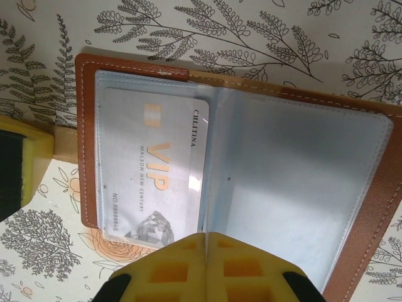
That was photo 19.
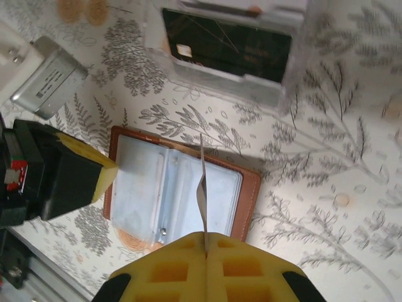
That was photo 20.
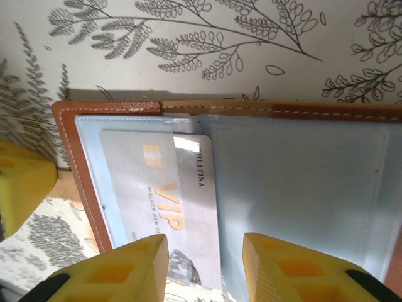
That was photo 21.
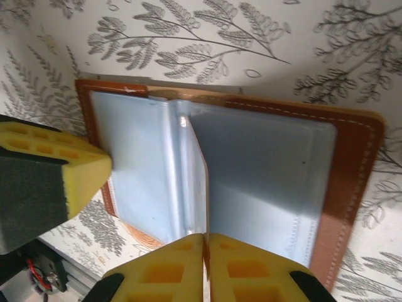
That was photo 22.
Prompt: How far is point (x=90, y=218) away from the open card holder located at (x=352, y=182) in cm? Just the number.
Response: 21.5

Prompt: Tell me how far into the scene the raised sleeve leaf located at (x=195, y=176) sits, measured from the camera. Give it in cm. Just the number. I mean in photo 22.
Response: 13.2

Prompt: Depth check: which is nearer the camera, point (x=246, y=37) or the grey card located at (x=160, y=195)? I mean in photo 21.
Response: point (x=246, y=37)

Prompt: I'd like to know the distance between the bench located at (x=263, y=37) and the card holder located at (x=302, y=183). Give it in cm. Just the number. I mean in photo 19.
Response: 7.4

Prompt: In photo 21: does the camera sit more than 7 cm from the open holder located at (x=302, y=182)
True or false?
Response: True

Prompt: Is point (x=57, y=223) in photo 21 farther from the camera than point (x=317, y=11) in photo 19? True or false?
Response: True

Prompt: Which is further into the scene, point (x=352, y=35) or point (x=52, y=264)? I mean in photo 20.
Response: point (x=52, y=264)

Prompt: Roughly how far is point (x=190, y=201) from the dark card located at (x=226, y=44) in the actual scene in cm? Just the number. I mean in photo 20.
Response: 12.5

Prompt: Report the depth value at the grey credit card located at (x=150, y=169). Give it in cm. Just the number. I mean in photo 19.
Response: 13.1

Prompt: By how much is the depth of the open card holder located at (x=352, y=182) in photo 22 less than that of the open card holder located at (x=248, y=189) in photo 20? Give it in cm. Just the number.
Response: 8.9

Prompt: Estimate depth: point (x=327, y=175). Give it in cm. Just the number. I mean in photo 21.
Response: 9.2

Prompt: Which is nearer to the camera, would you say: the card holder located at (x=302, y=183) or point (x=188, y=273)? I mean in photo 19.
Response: point (x=188, y=273)

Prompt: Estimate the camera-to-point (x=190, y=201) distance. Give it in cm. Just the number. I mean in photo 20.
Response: 20.8

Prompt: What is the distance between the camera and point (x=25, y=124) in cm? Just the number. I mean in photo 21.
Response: 13.9

